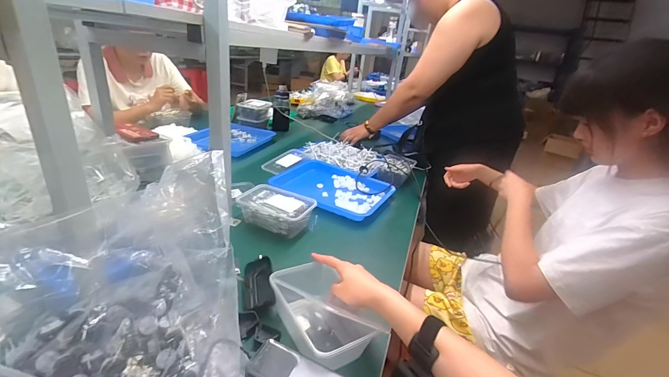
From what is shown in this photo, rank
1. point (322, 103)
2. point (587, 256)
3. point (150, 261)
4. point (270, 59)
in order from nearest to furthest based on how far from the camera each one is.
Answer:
point (150, 261)
point (587, 256)
point (270, 59)
point (322, 103)

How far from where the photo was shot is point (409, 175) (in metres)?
1.06

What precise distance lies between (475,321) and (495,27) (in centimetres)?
91.5

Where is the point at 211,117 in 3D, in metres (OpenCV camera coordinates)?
(-0.253, -0.146, 0.647)

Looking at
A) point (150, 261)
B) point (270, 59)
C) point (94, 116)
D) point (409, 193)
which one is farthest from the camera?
point (270, 59)

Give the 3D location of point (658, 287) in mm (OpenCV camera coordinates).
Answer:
(620, 189, 600)

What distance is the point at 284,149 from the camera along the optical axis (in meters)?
1.18

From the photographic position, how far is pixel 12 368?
1.139 feet

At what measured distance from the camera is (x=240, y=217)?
782mm

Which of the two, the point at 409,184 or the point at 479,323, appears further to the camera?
the point at 409,184

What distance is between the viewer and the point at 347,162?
1121 millimetres

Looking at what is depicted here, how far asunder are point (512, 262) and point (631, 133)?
355 mm

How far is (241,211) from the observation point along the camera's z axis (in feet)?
2.50

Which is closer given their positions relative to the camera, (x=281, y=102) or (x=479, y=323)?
(x=479, y=323)

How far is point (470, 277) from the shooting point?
0.91 metres

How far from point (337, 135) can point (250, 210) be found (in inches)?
27.49

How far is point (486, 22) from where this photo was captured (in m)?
1.02

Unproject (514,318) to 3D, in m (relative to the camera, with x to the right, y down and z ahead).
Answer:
(0.435, 0.314, 0.761)

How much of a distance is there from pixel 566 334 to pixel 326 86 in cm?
227.7

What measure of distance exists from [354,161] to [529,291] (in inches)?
25.95

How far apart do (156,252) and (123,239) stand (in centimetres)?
4.7

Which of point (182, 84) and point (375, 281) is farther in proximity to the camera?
point (182, 84)

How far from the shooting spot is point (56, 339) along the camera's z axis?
1.220 ft
